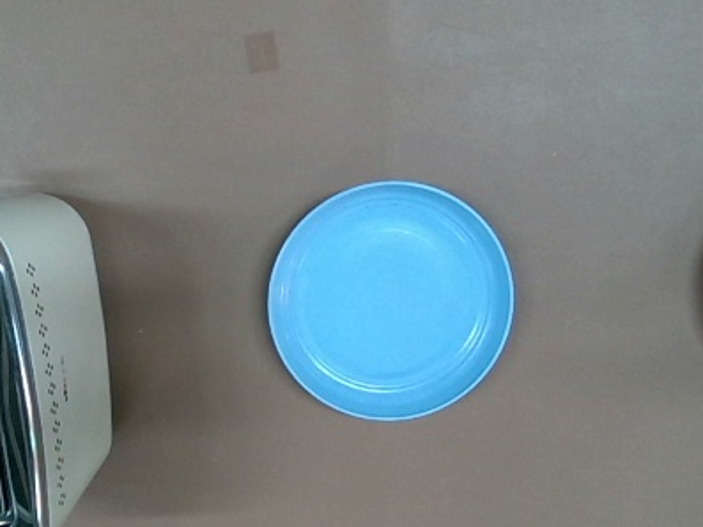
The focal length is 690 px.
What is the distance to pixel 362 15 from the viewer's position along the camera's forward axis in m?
0.55

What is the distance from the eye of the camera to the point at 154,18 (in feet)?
1.77

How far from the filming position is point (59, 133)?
0.54m

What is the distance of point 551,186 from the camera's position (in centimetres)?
58.6

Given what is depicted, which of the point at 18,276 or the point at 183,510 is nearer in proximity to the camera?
the point at 18,276

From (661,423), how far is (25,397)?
0.53 meters

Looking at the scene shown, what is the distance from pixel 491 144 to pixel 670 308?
20.9cm

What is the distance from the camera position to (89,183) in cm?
55.1

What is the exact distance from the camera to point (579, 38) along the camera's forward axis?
1.873 ft

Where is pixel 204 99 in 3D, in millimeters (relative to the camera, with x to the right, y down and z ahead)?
(-119, -132, 551)

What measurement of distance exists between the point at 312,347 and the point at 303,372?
0.02 m

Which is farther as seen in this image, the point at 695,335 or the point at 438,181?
the point at 695,335

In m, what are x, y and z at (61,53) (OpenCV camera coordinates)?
(-0.233, -0.168, 0.535)

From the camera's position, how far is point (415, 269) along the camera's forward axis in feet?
1.89

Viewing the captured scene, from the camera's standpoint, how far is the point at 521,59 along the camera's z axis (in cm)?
56.9

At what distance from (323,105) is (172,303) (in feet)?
0.68

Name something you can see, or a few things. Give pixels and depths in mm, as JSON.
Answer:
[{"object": "cream toaster", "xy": [68, 384], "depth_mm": 454}]
